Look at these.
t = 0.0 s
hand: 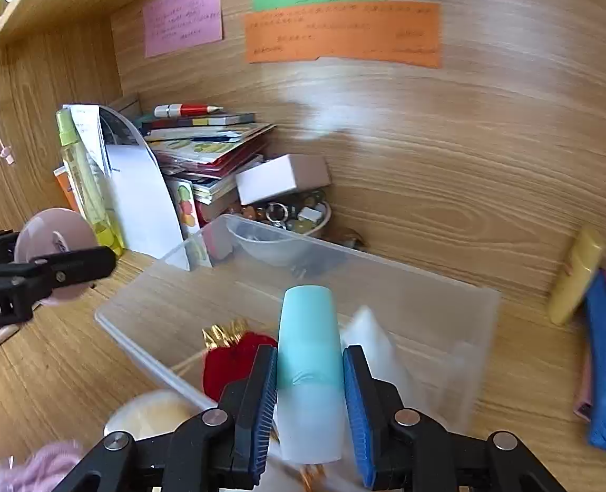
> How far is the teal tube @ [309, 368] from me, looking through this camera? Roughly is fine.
10 cm.
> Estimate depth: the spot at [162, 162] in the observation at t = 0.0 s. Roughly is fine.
31 cm.
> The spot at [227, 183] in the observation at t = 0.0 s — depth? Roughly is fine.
33 cm.
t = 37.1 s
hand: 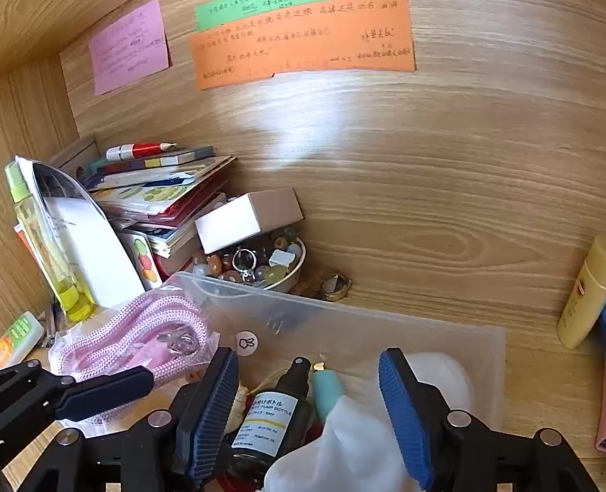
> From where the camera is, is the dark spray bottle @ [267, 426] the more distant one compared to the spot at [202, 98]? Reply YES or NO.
NO.
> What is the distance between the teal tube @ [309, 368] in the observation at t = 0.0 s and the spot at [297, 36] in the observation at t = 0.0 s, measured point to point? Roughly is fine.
31 cm.
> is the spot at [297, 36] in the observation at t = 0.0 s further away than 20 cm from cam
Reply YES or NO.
YES.
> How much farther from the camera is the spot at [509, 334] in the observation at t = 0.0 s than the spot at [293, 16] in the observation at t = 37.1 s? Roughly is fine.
3 cm.
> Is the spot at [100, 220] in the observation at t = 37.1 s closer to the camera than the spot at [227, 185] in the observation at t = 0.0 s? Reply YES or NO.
YES.
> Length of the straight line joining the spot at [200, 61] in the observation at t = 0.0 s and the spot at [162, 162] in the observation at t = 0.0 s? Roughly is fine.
15 cm.
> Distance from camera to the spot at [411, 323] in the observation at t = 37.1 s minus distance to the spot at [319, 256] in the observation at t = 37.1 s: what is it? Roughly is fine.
-15 cm.
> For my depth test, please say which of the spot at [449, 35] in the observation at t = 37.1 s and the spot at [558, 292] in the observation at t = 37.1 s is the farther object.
The spot at [558, 292] in the observation at t = 37.1 s.
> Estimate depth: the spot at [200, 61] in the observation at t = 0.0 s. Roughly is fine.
35 cm.
